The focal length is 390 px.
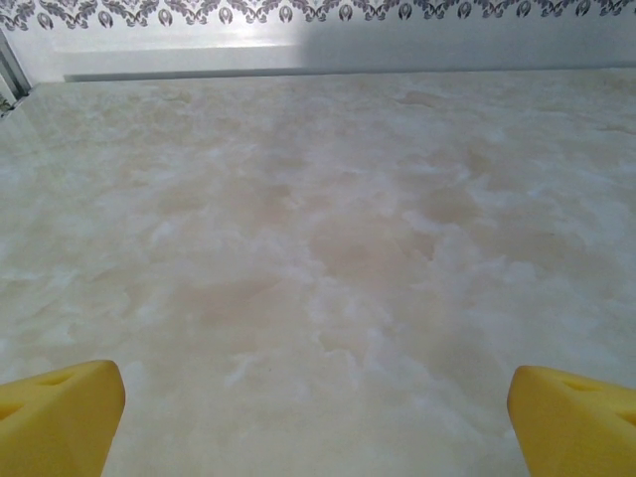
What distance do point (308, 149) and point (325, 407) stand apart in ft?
0.63

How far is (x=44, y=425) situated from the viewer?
0.07 m

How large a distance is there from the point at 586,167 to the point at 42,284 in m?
0.35

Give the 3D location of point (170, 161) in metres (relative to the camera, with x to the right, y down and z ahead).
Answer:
(-0.104, -0.059, 0.288)

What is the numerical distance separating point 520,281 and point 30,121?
0.40m

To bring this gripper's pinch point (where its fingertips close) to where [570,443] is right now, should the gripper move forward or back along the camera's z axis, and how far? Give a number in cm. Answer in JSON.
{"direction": "back", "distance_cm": 2.0}

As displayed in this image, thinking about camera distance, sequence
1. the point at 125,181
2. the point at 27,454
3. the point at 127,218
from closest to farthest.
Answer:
the point at 27,454 → the point at 127,218 → the point at 125,181

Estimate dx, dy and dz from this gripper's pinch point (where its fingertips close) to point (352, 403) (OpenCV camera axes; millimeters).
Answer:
(16, 34, 69)

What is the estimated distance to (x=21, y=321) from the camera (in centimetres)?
19.4

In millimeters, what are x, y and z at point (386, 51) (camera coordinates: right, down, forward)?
(79, -202, 412)

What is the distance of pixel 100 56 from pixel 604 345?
48.9cm

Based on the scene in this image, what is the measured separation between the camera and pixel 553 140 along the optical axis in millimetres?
298

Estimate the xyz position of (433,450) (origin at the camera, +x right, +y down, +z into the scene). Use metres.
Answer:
(0.047, 0.081, 0.150)

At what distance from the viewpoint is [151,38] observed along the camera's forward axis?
0.40 metres

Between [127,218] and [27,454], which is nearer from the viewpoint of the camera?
[27,454]

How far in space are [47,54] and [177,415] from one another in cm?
42.5

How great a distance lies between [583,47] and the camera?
41.3 centimetres

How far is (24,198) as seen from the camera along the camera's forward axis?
26.2 centimetres

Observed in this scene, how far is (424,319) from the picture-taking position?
19.1 centimetres

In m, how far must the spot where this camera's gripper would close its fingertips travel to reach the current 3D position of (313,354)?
0.09

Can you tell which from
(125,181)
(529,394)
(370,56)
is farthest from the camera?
(370,56)

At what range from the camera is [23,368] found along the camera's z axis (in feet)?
0.58

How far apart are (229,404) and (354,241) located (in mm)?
111

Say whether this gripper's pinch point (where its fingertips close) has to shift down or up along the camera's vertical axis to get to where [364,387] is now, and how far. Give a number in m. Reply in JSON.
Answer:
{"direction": "down", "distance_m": 0.028}

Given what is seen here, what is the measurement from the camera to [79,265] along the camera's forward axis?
8.62 inches

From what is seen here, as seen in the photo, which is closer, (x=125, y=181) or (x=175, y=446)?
(x=175, y=446)
